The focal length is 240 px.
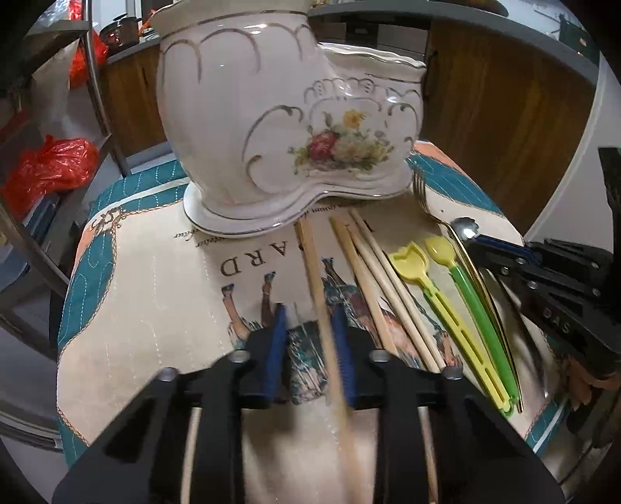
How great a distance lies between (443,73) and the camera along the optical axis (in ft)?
1.21

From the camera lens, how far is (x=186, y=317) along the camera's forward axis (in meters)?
0.12

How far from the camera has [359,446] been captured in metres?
0.08

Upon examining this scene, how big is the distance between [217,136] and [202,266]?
0.284ft

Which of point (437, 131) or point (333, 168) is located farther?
point (437, 131)

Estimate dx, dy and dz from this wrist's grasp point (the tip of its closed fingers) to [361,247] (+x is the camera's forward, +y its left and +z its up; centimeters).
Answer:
(2.8, -3.6, 3.9)

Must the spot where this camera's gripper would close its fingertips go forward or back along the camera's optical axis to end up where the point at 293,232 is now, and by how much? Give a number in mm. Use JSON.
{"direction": "forward", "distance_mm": 35}

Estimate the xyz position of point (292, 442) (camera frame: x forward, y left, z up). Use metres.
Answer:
(0.086, 0.007, -0.088)

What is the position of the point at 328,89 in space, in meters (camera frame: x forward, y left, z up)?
(0.100, -0.011, 0.083)

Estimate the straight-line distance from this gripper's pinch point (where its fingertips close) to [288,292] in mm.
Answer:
18

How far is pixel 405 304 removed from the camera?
0.438ft

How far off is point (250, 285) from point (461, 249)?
149mm

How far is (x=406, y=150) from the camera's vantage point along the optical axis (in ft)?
0.46

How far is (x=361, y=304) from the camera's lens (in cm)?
13.3

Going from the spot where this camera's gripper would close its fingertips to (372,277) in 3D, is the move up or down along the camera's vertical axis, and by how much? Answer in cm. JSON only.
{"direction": "up", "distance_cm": 2.0}

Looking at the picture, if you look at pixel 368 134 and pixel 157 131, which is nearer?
pixel 368 134

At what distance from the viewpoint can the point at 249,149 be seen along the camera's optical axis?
0.325ft

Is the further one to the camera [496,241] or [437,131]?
[437,131]

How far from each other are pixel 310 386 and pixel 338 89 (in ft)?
0.50

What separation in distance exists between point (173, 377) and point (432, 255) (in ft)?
0.55

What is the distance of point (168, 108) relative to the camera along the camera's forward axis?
0.269ft

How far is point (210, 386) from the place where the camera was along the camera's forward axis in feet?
0.19

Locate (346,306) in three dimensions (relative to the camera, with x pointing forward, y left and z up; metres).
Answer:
(0.132, -0.022, -0.030)

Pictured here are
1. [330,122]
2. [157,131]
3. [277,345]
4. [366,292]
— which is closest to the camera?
[277,345]

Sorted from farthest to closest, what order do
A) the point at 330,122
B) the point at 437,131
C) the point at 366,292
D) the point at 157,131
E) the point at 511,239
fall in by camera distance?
the point at 157,131
the point at 437,131
the point at 511,239
the point at 366,292
the point at 330,122

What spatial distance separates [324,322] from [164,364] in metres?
0.09

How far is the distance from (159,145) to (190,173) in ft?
4.97
